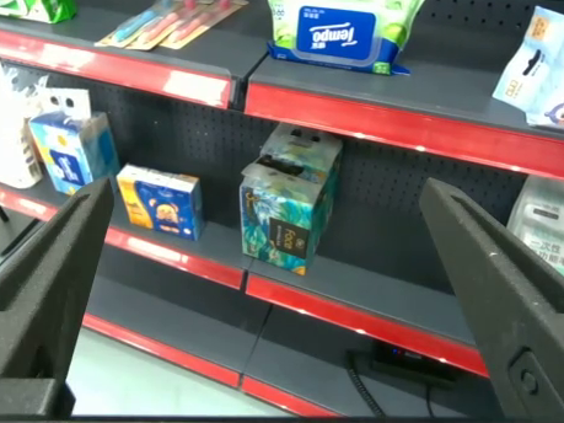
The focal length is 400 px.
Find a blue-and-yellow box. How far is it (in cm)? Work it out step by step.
Position in the image: (161, 202)
Opposite edges: (121, 194), (200, 209)
Apparent span = √((200 - 121)² + (209 - 194)²) = 80 px
Physical span ≈ 15.7 cm
Distance = focal length × physical span / apparent span = 400 × 15.7 / 80 = 78.5 cm
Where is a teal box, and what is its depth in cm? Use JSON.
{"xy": [290, 209], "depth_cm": 65.3}
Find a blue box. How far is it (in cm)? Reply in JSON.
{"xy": [71, 145], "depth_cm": 77.3}
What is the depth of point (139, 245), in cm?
80.9
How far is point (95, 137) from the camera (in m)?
0.79
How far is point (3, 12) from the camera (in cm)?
63.2
